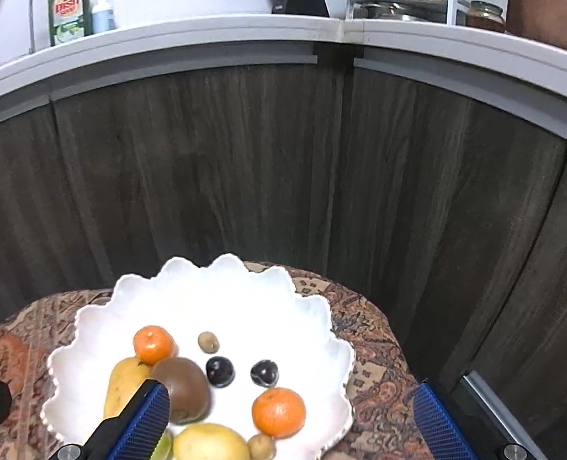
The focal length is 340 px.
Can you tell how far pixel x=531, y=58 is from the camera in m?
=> 0.212
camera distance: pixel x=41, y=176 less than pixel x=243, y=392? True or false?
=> False
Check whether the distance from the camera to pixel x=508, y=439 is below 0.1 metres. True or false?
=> False
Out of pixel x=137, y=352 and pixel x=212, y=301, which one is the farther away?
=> pixel x=212, y=301
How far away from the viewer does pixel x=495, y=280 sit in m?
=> 0.320
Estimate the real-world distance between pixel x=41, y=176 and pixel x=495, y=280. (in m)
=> 0.608
